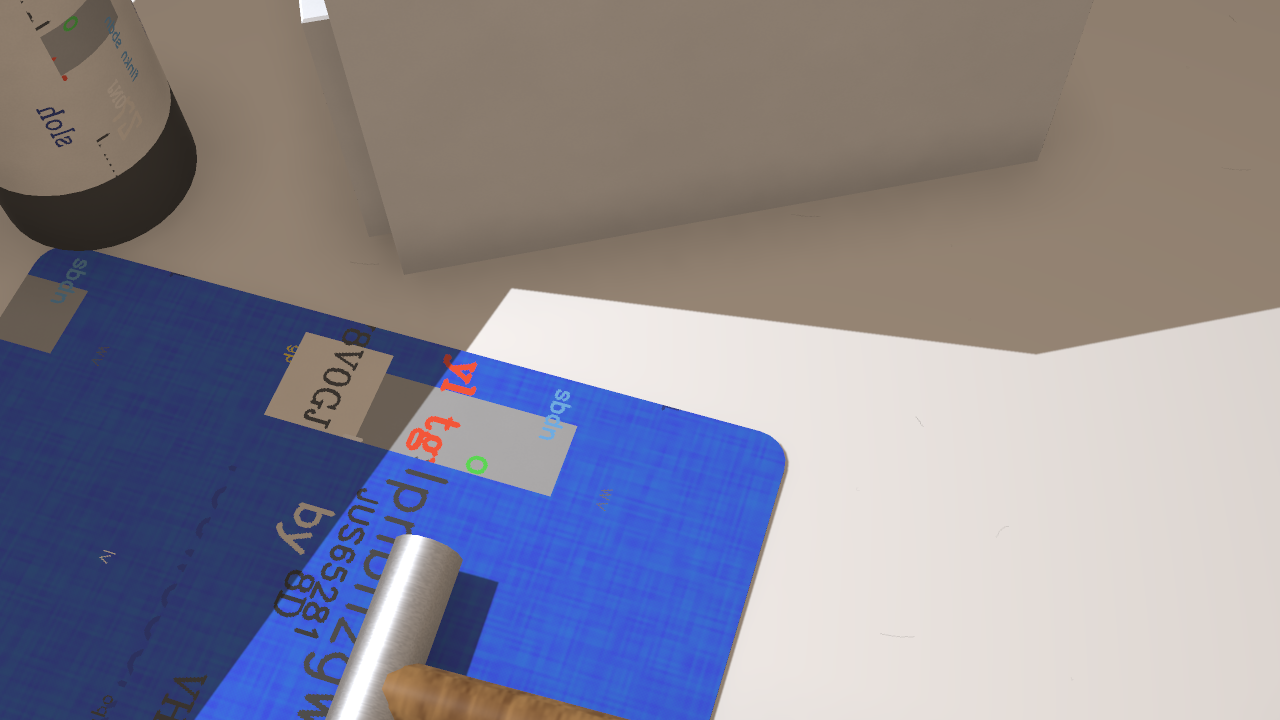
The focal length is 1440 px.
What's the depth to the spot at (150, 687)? 20.9 inches
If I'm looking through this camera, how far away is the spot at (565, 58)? 20.8 inches
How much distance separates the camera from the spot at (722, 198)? 24.5 inches
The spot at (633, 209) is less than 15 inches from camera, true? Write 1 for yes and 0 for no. 0
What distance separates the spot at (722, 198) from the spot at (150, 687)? 11.9 inches
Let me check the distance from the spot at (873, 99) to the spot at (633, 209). 4.4 inches
